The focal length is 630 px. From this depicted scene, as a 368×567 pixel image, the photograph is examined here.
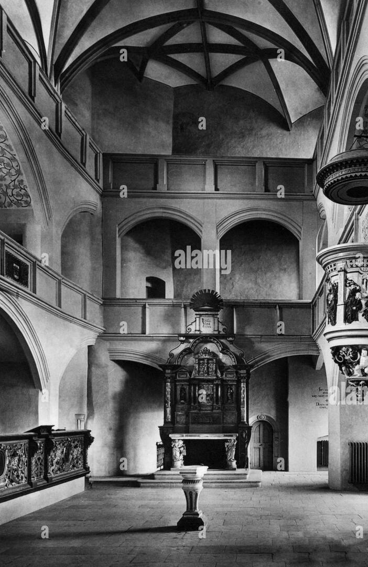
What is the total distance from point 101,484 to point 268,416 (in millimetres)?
5920

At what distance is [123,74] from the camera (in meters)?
19.1

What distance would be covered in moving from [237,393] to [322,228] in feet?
16.3

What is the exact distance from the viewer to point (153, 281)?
64.3 ft

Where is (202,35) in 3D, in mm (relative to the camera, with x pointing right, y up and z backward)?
(507, 6936, -17676)

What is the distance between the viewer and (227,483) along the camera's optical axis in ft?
45.8

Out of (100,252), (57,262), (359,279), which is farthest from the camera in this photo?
(100,252)

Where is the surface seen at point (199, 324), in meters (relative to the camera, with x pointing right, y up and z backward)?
(0.42, -1.06, -16.43)

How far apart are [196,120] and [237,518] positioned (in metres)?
13.7

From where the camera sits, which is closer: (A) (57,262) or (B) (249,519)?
(B) (249,519)

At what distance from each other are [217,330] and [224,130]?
714cm

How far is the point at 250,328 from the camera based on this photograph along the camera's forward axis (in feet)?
55.3

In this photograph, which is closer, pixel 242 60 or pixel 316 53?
pixel 316 53

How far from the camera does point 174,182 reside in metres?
17.4

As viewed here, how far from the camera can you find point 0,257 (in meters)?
10.9

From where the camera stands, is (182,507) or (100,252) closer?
(182,507)

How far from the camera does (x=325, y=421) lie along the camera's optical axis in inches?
716

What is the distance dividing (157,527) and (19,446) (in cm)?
257

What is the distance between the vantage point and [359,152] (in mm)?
7645

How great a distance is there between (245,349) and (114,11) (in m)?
9.05

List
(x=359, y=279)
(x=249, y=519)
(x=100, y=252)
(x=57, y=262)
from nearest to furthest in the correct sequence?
1. (x=359, y=279)
2. (x=249, y=519)
3. (x=57, y=262)
4. (x=100, y=252)

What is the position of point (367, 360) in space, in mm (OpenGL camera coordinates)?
(2236, -944, -7654)

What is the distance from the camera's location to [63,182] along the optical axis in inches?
577
